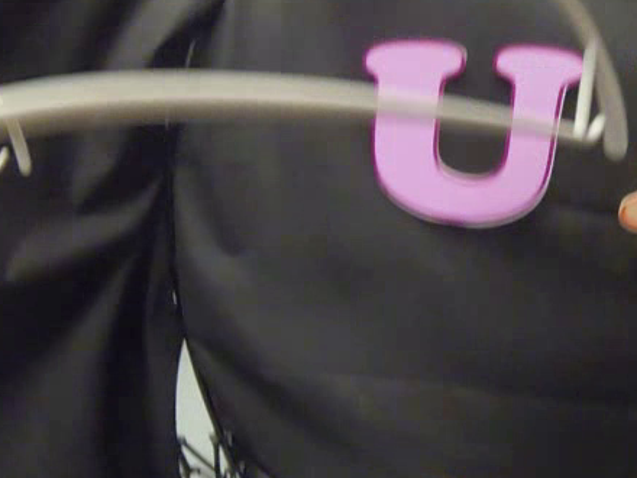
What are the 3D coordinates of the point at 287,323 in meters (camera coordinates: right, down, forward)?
(-0.060, 0.161, 0.812)

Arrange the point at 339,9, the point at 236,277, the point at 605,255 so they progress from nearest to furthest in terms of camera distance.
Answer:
the point at 605,255, the point at 339,9, the point at 236,277

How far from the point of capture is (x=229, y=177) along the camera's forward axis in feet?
2.59

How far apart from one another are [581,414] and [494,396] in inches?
5.95

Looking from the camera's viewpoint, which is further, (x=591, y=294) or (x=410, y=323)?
(x=410, y=323)

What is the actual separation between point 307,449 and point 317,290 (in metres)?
0.42

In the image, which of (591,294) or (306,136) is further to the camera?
(306,136)

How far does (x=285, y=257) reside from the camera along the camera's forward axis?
2.558 feet

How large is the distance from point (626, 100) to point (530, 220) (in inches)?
8.68

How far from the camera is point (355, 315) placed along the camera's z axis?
0.73 meters

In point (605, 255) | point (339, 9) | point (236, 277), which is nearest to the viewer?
point (605, 255)

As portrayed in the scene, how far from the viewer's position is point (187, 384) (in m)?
1.06

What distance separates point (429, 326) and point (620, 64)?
19.65 inches

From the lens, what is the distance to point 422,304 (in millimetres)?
668

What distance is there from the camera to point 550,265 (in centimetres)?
55.5

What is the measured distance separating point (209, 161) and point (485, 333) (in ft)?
1.85

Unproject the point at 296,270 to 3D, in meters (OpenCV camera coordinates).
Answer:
(-0.038, 0.056, 0.776)

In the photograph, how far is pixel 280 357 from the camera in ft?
2.76

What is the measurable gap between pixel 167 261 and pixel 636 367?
838 mm

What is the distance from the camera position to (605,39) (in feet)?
1.50

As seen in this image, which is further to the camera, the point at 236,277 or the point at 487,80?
the point at 236,277

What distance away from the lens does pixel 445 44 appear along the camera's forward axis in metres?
0.57

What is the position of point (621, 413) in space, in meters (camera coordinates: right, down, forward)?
(0.462, 0.321, 0.567)
